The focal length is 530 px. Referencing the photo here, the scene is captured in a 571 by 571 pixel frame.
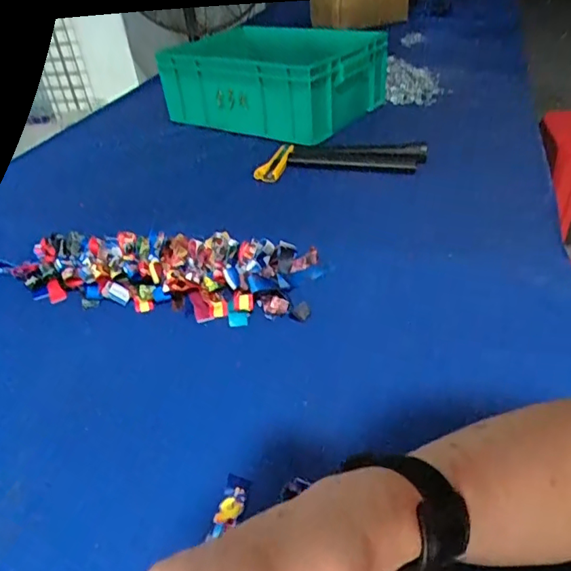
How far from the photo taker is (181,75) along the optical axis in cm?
107.9

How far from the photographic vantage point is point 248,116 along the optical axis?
41.42 inches

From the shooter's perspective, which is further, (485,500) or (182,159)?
(182,159)

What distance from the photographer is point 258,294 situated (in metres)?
0.618

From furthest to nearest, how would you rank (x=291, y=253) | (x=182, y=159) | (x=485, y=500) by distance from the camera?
(x=182, y=159) → (x=291, y=253) → (x=485, y=500)

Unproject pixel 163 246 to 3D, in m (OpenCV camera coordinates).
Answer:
(-0.161, -0.051, 0.704)

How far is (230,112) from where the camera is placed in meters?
1.075

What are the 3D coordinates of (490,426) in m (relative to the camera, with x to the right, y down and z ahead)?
(0.122, 0.084, 0.317)

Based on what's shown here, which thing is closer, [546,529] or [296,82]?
[546,529]

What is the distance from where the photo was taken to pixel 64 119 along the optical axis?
6.817 feet

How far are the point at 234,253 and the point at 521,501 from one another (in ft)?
1.461

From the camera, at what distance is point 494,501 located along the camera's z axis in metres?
0.284

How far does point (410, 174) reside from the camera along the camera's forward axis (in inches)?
34.62

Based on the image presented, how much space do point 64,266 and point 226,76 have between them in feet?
1.725

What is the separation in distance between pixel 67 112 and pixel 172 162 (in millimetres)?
1118

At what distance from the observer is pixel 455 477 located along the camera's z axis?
28.1 centimetres

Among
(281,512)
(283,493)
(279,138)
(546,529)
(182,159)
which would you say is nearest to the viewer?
(281,512)

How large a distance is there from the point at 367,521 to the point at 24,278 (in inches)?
24.57

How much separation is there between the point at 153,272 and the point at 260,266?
0.130 metres

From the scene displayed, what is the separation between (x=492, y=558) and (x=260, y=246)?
436mm

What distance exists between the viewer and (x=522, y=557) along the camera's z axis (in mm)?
319

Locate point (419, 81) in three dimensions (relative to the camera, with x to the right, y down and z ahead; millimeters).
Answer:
(295, -449, 1174)

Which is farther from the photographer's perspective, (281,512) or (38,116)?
(38,116)
